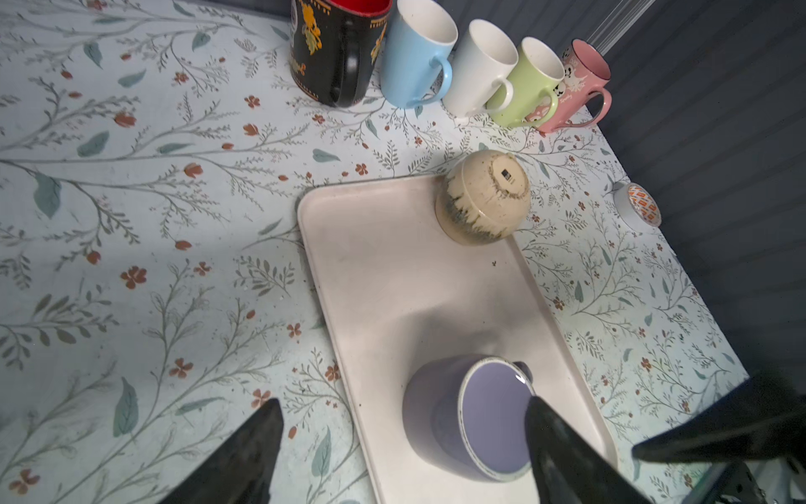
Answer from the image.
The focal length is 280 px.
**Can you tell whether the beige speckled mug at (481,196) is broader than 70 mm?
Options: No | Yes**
Yes

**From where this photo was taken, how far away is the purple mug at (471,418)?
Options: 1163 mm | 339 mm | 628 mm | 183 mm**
183 mm

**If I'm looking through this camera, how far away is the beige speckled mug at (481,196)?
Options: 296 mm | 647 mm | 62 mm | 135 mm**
296 mm

